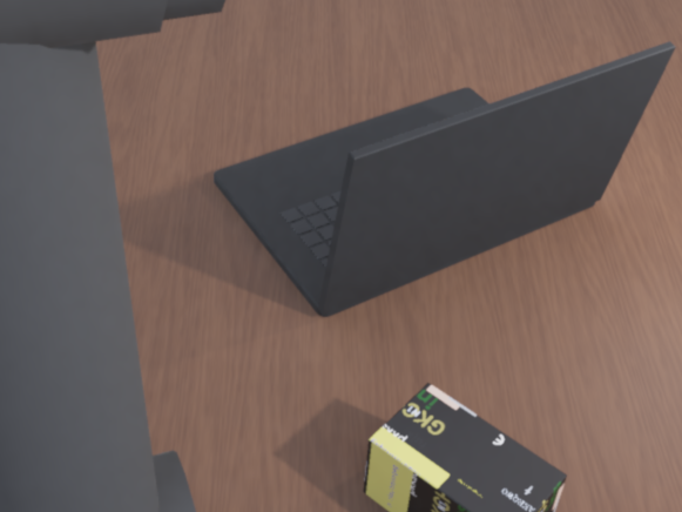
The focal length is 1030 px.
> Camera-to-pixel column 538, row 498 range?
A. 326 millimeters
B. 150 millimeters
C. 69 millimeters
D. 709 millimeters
D
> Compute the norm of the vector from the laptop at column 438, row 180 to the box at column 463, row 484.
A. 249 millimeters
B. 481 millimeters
A
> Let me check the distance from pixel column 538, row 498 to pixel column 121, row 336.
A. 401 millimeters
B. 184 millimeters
A
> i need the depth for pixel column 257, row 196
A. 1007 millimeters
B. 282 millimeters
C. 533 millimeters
A
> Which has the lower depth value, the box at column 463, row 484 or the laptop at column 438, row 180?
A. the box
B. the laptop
A
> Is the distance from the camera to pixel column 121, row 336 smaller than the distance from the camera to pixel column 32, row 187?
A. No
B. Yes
A
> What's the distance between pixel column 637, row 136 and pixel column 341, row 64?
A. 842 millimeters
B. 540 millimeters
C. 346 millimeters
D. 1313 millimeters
C
